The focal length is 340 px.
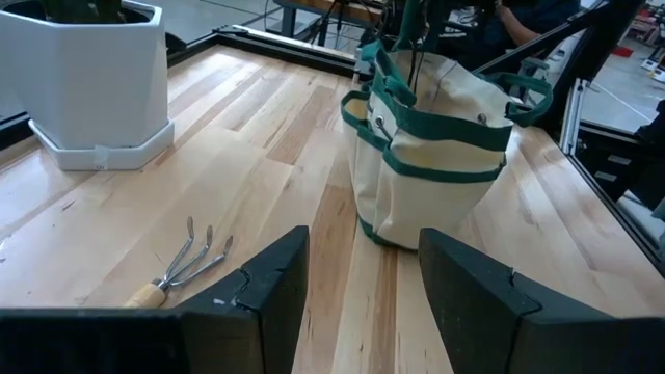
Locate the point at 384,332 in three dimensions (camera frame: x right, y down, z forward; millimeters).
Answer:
(39, 109, 257)

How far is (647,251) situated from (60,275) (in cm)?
60.4

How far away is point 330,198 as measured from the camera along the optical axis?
1.201 feet

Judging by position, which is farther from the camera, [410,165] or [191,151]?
[191,151]

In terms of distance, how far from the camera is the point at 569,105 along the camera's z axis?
2.092 feet

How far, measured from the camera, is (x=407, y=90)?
0.249 metres

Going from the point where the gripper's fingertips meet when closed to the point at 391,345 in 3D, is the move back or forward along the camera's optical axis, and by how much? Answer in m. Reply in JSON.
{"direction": "forward", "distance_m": 0.140}

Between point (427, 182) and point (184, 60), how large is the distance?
50.2 centimetres

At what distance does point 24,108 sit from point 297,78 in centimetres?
39.8

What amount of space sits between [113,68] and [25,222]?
0.144 m

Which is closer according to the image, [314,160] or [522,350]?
[522,350]

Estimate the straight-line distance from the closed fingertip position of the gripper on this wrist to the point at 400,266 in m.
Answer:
0.215

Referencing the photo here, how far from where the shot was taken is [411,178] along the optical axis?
0.270m

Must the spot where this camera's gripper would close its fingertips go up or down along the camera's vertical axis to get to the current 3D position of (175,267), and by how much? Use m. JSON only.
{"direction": "down", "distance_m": 0.041}

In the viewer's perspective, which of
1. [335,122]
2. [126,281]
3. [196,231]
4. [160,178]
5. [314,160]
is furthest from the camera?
[335,122]

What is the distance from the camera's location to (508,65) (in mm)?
636

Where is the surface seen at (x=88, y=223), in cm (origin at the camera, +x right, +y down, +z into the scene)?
(-20.3, 2.8, 27.6)

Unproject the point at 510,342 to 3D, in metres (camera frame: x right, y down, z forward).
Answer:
(0.032, 0.027, 0.060)

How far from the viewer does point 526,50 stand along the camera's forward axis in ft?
2.025

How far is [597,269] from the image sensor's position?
0.369 m

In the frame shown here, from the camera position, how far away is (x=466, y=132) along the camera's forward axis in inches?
9.61

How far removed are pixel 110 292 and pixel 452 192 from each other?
26.9 centimetres

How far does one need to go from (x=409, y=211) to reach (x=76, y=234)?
272mm

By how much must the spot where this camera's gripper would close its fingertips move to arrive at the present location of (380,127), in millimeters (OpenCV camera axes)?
(28, -70, 167)

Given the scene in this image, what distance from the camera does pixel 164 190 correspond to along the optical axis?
32.3 centimetres

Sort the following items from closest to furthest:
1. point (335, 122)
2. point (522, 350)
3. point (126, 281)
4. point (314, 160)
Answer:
point (522, 350) < point (126, 281) < point (314, 160) < point (335, 122)
